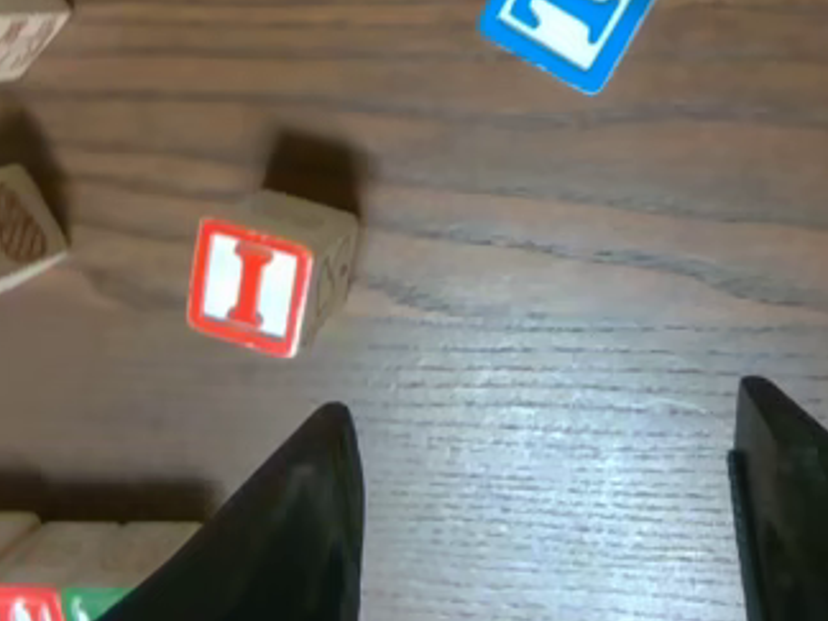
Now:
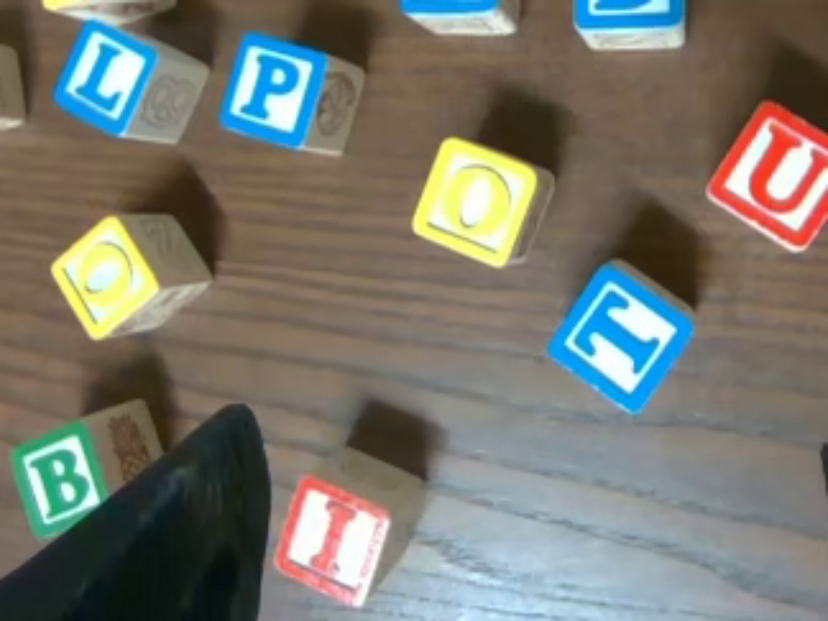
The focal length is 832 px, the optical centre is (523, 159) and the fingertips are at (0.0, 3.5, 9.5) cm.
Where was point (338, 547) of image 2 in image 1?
[256, 295]
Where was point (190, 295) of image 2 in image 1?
[45, 30]
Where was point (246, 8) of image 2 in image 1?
out of view
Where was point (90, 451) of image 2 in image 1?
out of view
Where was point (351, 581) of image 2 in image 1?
[279, 330]
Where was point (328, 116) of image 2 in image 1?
out of view
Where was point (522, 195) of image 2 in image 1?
out of view
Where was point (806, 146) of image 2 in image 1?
out of view
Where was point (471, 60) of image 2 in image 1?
out of view
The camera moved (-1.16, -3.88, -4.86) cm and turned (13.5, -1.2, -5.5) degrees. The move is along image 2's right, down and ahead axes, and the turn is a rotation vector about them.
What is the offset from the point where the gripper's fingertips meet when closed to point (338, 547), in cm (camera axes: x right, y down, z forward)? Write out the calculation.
Match in image 1: (256, 295)
Lens distortion: small
Corrected for the turn = (256, 295) rotated by (-13.5, 1.2, 5.5) degrees = (236, 478)
Shift in x = 236 - 338 = -102 px
Pixels from centre = 236 - 523 = -287 px
Depth = (focal length · move right - pixels from centre · move ahead) / shift = (832 · (-1.16) - (-287) · (-4.86)) / (-102) = (-965.12 - 1394.82) / (-102) = -2359.94 / (-102) = 23.1 cm
Right of the camera = (x - centre x) · depth / focal length = (338 - 523) · 23.1 / 832 = -5.1 cm
Down from the camera = (y - centre y) · depth / focal length = (547 - 159) · 23.1 / 832 = 10.8 cm
From the fingertips = (right, down, depth) - fingertips = (-5.1, 10.8, 23.1) - (0.0, 3.5, 9.5) = (-5.1, 7.3, 13.6) cm
Between the fingers? no
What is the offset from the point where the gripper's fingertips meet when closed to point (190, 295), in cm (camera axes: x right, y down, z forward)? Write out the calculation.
Match in image 1: (45, 30)
Lens distortion: small
Corrected for the turn = (45, 30) rotated by (-13.5, 1.2, 5.5) degrees = (80, 184)
Shift in y = 184 - 295 = -111 px
Pixels from centre = 184 - 159 = 25 px
Depth = (focal length · move down - pixels from centre · move ahead) / shift = (832 · (-3.88) - 25 · (-4.86)) / (-111) = (-3228.16 - (-121.5)) / (-111) = -3106.66 / (-111) = 28.0 cm
Right of the camera = (x - centre x) · depth / focal length = (190 - 523) · 28.0 / 832 = -11.2 cm
Down from the camera = (y - centre y) · depth / focal length = (295 - 159) · 28.0 / 832 = 4.6 cm
From the fingertips = (right, down, depth) - fingertips = (-11.2, 4.6, 28.0) - (0.0, 3.5, 9.5) = (-11.2, 1.1, 18.5) cm
Between the fingers? no
